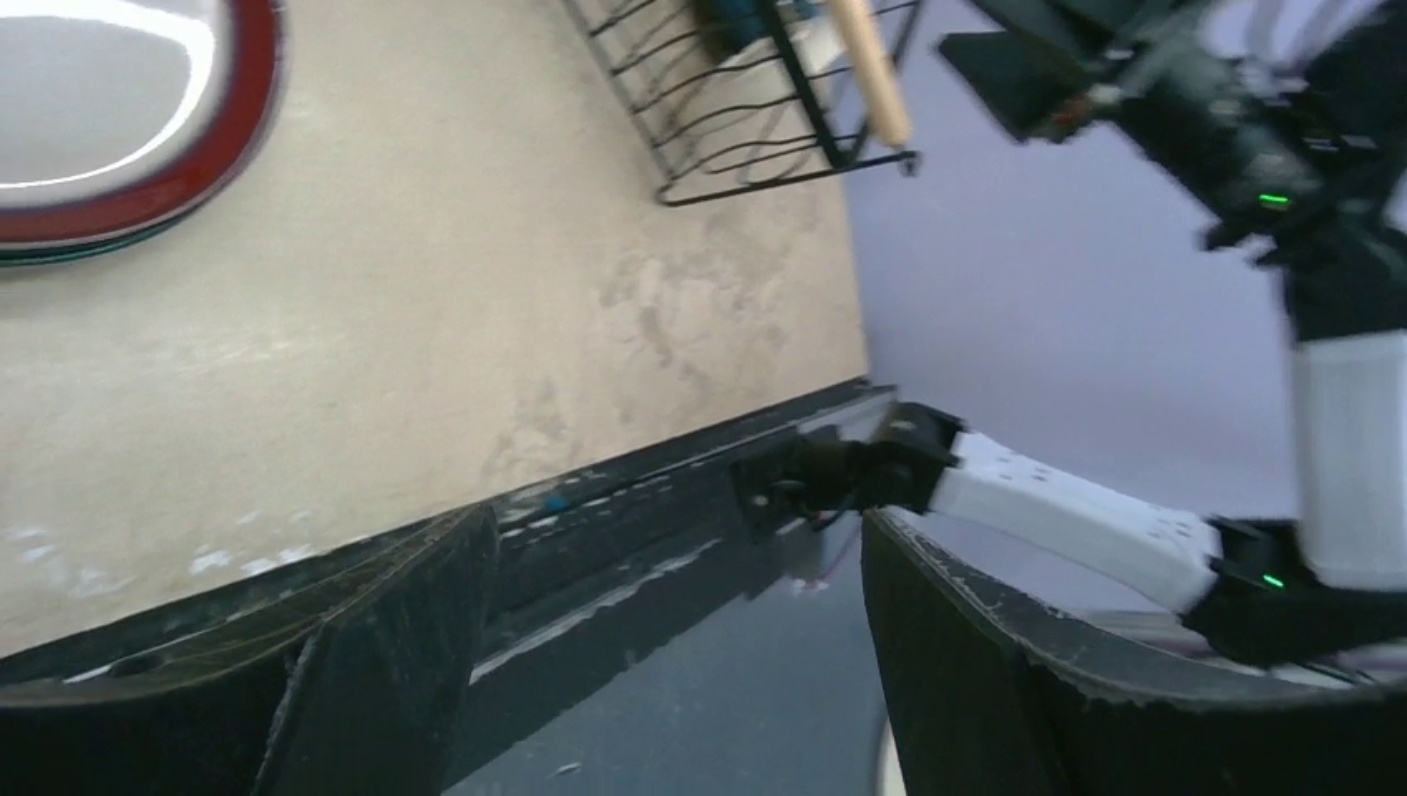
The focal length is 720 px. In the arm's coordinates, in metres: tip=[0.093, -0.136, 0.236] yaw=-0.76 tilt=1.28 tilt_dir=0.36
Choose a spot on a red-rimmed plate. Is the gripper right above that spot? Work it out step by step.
Red-rimmed plate: pixel (138, 78)
Where the gripper would land: (206, 528)
Offset right in the picture ≈ -0.053 m
Offset up in the picture ≈ 0.156 m
Picture right, in the arm's axes = (cos(yaw), sin(yaw)) = (cos(-0.76), sin(-0.76)) = (0.725, -0.689)
Picture up, in the arm's axes = (-sin(yaw), cos(yaw)) = (0.689, 0.725)
Move = offset right × picture right + offset up × picture up = -0.053 × (0.725, -0.689) + 0.156 × (0.689, 0.725) = (0.069, 0.150) m
Goal = tip + move = (0.093, -0.136) + (0.069, 0.150) = (0.162, 0.014) m
Length of the move = √(0.069² + 0.150²) = 0.165 m
Lined up (within 0.02 m)? 0.165 ≥ 0.02, so no
